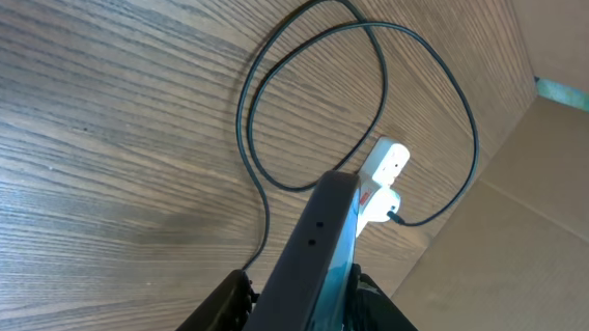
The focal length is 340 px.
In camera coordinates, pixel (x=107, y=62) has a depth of 0.235 m.
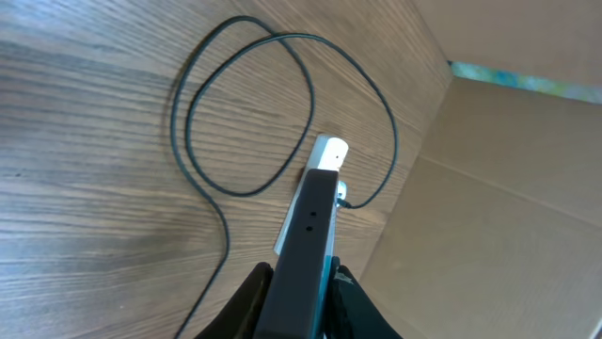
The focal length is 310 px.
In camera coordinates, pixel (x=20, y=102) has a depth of 0.216 m.
